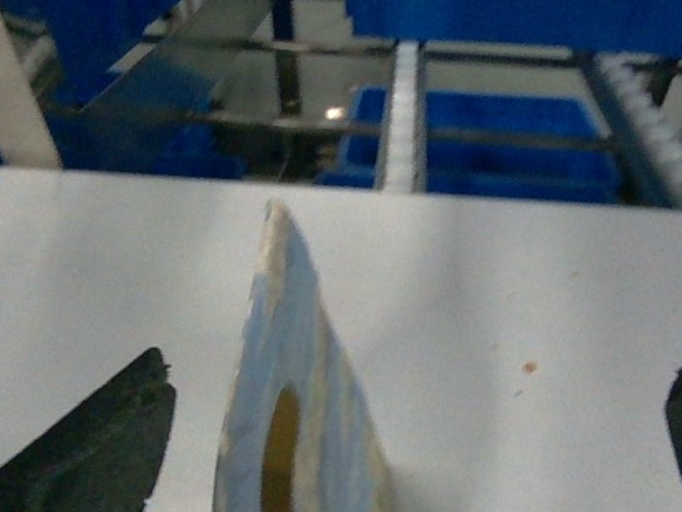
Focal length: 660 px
**Question:** The spot at pixel column 414, row 434 vs the spot at pixel column 545, row 280: is the first one nearer the camera?
**Answer:** Yes.

**Question:** Between the spot at pixel column 305, row 342 and the spot at pixel column 601, row 352, which is at greater depth?
**Answer:** The more distant is the spot at pixel column 601, row 352.

**Question:** From this vantage point, how far off is the spot at pixel column 113, row 86? A rough figure will do.
**Answer:** I'd say 0.48 meters.

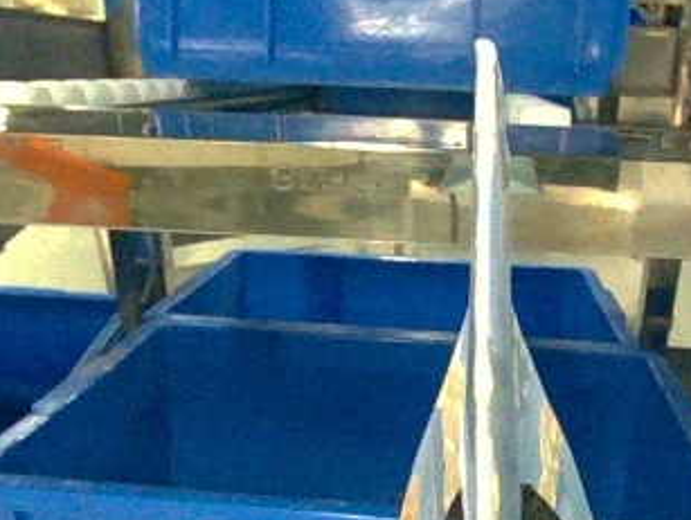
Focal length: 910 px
**Question:** From this vantage point, how far off is the spot at pixel column 165, row 55? A rough figure will do.
**Answer:** I'd say 0.64 meters.

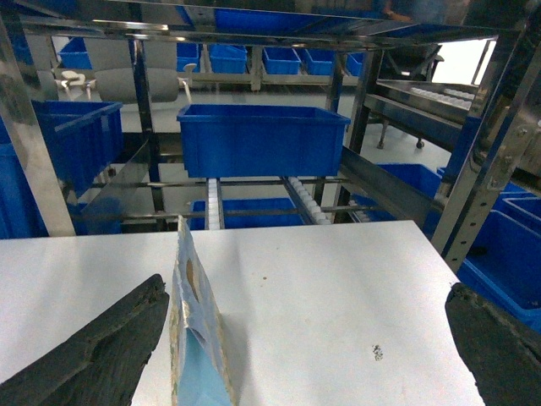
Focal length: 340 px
**Question:** From this vantage point, how far off is the spot at pixel column 13, row 187? A rough figure will do.
**Answer:** I'd say 0.53 meters.

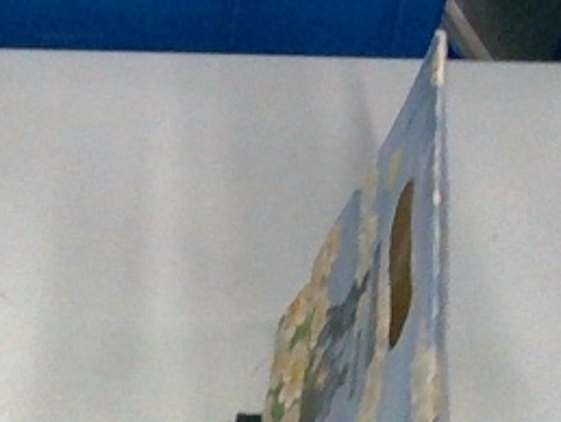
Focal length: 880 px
**Question:** From this vantage point, how far off is the spot at pixel column 275, row 353? A rough figure will do.
**Answer:** I'd say 0.34 meters.

